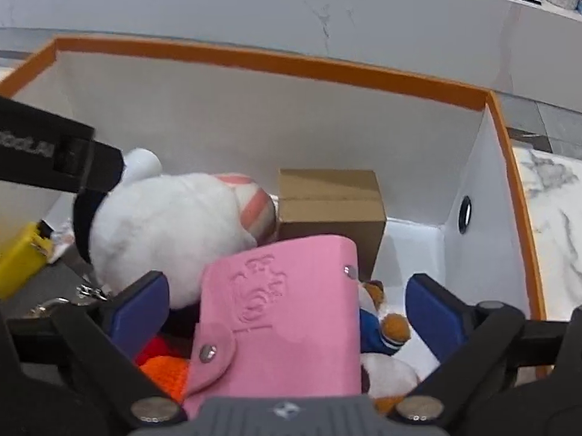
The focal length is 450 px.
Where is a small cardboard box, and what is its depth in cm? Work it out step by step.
Position in the image: (318, 199)
Edges: (279, 223), (385, 224)
Size in the image = sqrt((385 - 279)**2 + (224 - 223)**2) = 106 px
Real size ~ 5.7 cm
Depth = focal length * real size / size in the image = 450 * 5.7 / 106 = 24.2 cm
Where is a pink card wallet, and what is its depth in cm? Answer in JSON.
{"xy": [307, 324], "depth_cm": 16.5}
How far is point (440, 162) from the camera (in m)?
0.273
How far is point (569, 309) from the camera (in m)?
0.262
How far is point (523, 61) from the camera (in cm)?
128.0
